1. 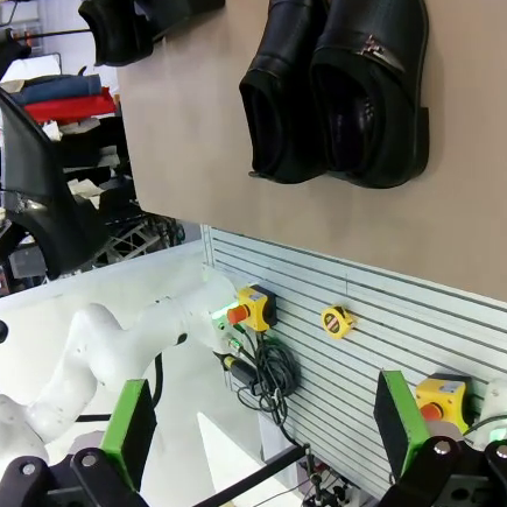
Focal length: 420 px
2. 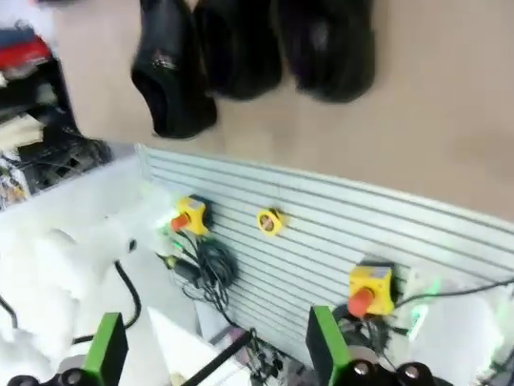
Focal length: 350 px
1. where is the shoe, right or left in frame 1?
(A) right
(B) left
A
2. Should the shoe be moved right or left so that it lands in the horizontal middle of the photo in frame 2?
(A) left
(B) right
B
